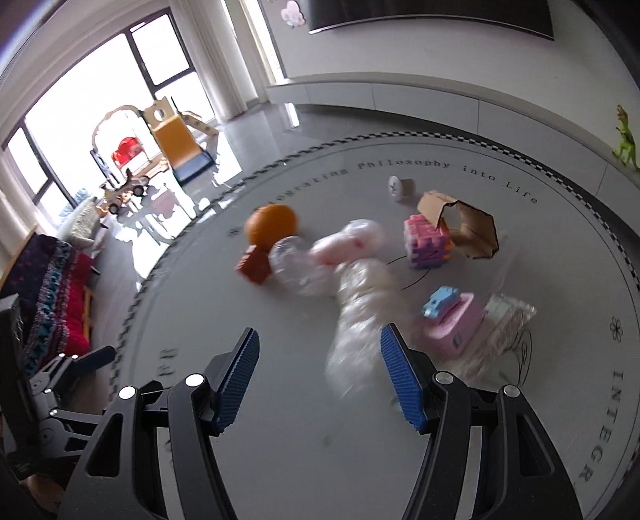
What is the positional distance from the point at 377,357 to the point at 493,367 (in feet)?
0.360

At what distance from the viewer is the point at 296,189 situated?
37.2 cm

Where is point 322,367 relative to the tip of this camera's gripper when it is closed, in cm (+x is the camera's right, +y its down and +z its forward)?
(0.0, 4.6, 6.8)

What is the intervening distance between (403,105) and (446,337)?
139.4 cm

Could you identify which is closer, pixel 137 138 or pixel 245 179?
pixel 245 179

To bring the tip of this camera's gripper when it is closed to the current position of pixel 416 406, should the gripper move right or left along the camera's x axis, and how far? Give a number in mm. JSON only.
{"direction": "right", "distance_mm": 31}

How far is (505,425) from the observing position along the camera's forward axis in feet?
0.154

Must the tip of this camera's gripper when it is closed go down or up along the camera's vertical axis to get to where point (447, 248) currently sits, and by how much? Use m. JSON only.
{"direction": "up", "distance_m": 0.056}

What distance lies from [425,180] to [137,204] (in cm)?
252.8

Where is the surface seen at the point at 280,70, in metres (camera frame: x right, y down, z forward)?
(-0.548, -2.715, 2.500)

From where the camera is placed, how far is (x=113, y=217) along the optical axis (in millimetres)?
1931

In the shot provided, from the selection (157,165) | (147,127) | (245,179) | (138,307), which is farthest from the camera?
(157,165)

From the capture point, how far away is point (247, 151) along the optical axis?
68.21 inches

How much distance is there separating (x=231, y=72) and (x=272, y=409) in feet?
12.066

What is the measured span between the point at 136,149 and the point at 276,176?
2.795 meters

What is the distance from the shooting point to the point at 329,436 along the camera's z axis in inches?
6.28

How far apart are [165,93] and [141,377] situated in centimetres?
350.4

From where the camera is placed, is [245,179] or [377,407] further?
[245,179]

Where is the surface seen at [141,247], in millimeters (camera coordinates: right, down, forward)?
(-1169, -146, 1285)

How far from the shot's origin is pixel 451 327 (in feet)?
0.495

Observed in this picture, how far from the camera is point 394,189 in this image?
296mm

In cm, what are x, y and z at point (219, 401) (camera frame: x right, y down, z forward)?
(-3.3, 4.3, 6.8)

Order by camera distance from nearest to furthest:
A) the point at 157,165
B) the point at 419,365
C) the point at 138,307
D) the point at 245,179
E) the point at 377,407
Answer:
the point at 419,365
the point at 377,407
the point at 138,307
the point at 245,179
the point at 157,165

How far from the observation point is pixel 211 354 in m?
0.227

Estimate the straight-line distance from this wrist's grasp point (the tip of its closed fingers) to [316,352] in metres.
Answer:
0.086

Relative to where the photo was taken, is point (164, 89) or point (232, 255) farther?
point (164, 89)

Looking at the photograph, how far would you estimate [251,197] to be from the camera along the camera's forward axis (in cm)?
39.1
